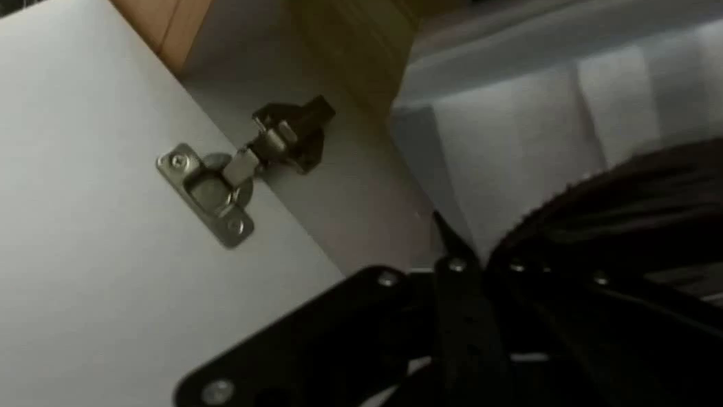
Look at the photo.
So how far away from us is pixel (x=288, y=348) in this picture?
about 9.8cm
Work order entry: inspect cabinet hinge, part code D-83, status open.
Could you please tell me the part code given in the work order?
The part code in the work order is D-83.
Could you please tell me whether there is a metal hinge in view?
Yes, there is a metal hinge in view.
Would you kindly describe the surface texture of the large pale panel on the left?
Smooth and plain
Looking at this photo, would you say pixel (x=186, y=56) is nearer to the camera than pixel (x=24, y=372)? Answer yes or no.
no
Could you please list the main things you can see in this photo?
I can see a pale cabinet door, a metal hinge, part of a cabinet interior, a greyish-white item with broad bands, and dark gripper parts with screws.
